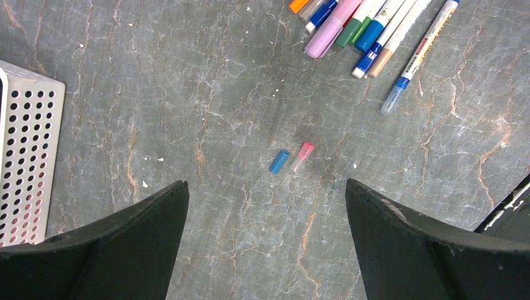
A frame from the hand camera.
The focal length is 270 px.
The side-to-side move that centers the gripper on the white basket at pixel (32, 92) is 286 mm to the left.
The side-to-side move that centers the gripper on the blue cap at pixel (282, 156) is 19 mm to the right.
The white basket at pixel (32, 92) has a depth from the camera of 327 mm.
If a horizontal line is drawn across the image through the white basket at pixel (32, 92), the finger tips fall below it.
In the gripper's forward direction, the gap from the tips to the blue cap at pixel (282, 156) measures 125 mm.
